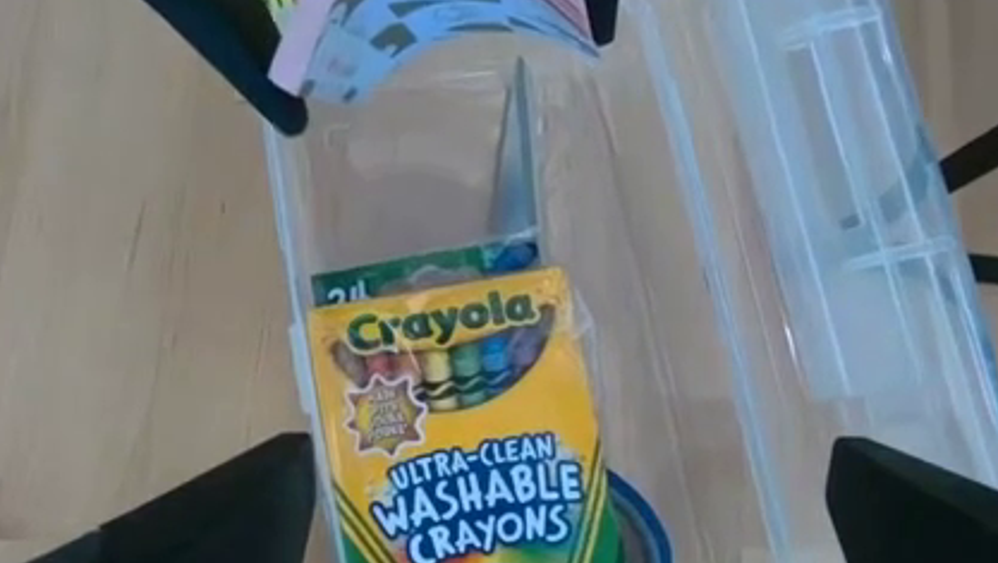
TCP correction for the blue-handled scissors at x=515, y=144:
0.2 cm to the left / 2.9 cm up
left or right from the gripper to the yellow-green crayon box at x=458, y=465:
left
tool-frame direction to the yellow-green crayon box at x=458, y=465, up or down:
down
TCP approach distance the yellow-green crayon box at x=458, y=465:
8.3 cm
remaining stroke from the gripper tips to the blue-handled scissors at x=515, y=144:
18.2 cm
